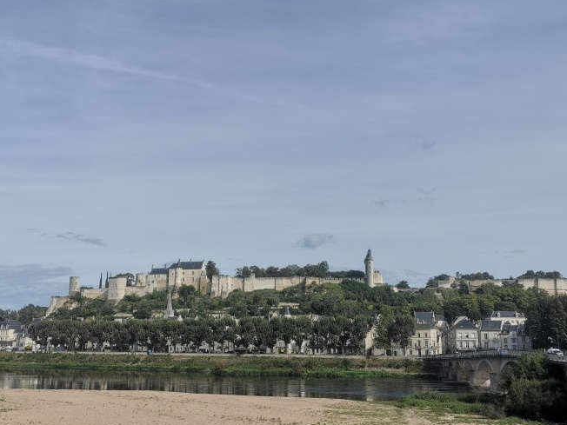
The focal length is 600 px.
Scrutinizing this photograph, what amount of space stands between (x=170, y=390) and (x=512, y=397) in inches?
1489

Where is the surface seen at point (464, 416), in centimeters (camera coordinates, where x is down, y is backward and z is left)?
(1579, -4588, -1396)

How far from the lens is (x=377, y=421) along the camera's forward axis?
4250cm

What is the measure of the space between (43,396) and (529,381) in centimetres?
4386

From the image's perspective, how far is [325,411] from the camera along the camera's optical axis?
48.5 metres

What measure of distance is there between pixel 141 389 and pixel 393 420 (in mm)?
35135

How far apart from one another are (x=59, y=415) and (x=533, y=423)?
3404 cm

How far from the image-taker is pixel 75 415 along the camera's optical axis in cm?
4339

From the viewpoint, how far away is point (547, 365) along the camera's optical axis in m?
49.7

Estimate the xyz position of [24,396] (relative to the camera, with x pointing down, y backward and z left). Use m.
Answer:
(17.72, -56.30, 24.83)

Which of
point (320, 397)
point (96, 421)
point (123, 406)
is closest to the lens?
point (96, 421)

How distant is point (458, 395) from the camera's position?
59.5 m

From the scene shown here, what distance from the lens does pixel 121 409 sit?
47468 millimetres

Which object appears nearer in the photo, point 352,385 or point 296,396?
point 296,396

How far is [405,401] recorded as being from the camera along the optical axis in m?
54.3

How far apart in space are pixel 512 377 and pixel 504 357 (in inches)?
586

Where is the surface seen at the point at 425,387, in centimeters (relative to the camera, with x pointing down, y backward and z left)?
(2173, -7385, -1761)

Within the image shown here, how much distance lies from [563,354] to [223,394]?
3508 centimetres

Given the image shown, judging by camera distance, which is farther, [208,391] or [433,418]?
[208,391]

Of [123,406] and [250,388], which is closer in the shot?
[123,406]

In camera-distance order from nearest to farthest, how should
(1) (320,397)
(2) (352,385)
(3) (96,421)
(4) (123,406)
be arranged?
(3) (96,421)
(4) (123,406)
(1) (320,397)
(2) (352,385)

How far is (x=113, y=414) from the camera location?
4459 cm

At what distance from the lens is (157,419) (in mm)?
42349
